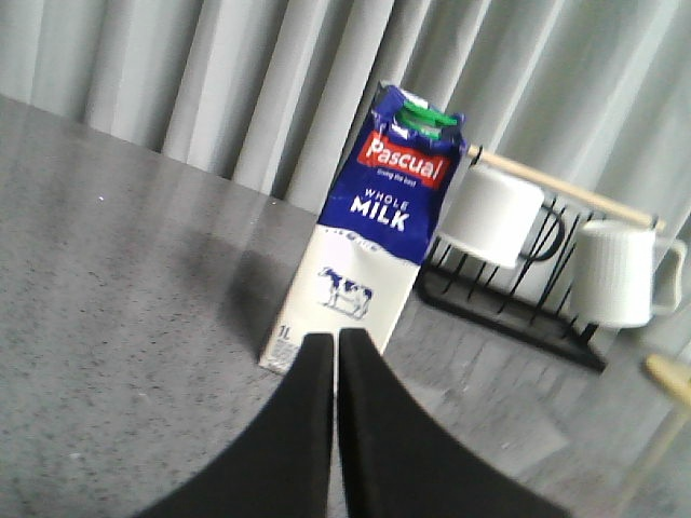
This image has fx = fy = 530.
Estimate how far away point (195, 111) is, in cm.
74.5
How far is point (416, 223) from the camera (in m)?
0.330
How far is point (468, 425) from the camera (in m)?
0.393
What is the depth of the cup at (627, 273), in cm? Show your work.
True size ≈ 10.7 cm
Edge pixels: (621, 327), (633, 228)
Size in the image = √((633 - 621)² + (327 - 228)²) = 100 px
Distance = focal length × true size / size in the image = 530 × 10.7 / 100 = 56.7 cm
